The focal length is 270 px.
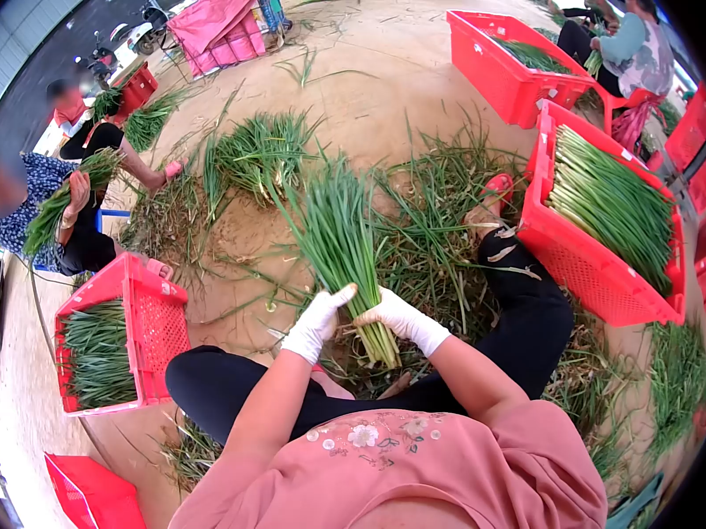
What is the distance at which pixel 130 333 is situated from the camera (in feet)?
1.515

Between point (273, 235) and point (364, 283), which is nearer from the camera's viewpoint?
point (364, 283)

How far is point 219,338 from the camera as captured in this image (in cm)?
75.6

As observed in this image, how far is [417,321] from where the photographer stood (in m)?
0.430

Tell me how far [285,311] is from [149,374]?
1.389 ft

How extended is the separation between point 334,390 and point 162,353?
19.56 inches

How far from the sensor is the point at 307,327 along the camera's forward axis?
0.427m

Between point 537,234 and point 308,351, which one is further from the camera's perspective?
point 537,234

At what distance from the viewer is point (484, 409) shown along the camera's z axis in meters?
0.312

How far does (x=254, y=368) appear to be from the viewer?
19.04 inches

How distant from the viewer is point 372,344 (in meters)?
0.477

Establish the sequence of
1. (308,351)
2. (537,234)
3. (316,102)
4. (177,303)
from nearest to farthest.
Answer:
1. (308,351)
2. (537,234)
3. (177,303)
4. (316,102)

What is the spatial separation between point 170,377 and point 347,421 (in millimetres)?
347

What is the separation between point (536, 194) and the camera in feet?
1.435

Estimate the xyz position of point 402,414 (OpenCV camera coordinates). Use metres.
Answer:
(0.062, 0.178, 0.284)

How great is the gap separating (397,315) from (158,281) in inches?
27.26

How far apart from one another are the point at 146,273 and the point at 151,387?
32.1 centimetres

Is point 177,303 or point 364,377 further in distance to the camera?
point 177,303

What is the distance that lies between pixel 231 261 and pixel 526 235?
34.30 inches

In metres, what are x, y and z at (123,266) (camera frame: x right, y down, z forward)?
(-0.623, 0.006, 0.543)

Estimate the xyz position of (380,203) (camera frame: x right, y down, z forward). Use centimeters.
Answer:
(8.6, -18.8, 82.8)

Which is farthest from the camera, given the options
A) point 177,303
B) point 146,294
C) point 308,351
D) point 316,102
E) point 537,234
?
point 316,102

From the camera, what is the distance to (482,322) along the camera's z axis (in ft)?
2.084
